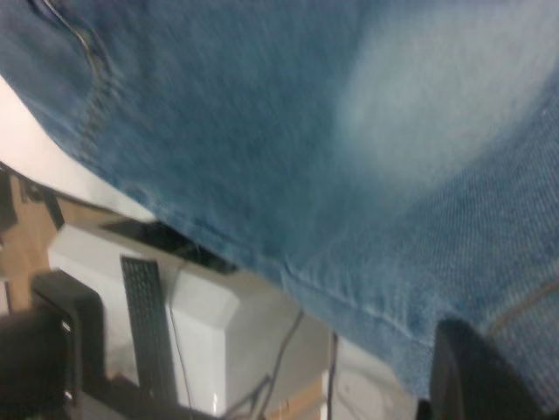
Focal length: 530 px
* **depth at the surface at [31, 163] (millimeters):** 697
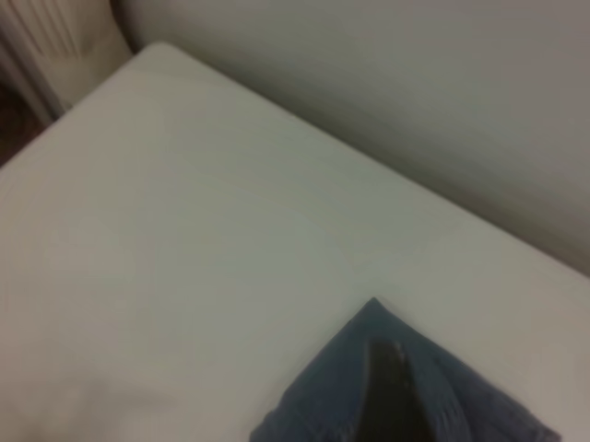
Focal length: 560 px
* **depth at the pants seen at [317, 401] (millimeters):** 622
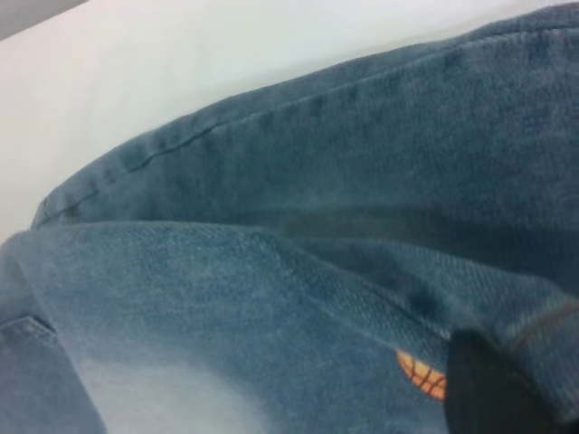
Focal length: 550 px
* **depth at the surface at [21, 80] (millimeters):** 465
